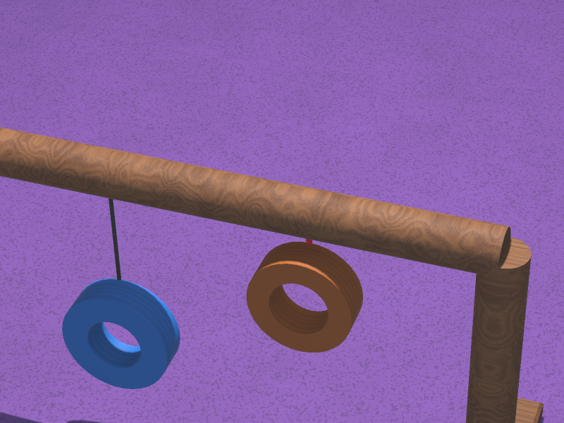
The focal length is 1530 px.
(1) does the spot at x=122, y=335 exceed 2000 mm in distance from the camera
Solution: no
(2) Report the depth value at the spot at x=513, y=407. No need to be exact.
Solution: 780 mm
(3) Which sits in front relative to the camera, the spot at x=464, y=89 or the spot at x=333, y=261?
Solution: the spot at x=333, y=261
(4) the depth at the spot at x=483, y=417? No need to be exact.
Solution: 779 mm
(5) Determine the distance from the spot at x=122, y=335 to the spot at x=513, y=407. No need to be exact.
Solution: 281 mm
